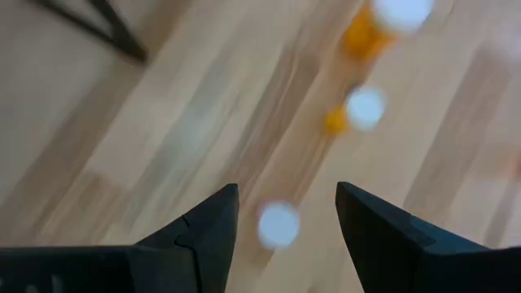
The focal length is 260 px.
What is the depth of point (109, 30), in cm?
23.0
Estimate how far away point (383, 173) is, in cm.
25.4
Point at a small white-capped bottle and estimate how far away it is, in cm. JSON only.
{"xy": [278, 225], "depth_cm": 17.5}
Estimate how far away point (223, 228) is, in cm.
7.9
